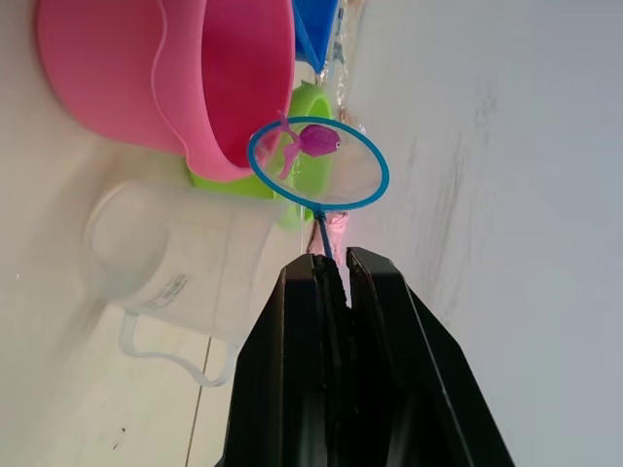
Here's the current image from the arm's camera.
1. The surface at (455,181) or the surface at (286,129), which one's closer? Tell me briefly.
Looks like the surface at (286,129).
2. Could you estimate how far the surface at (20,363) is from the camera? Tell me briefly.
Somewhere near 17 cm.
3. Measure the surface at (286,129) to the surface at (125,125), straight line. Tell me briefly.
Approximately 8 cm.
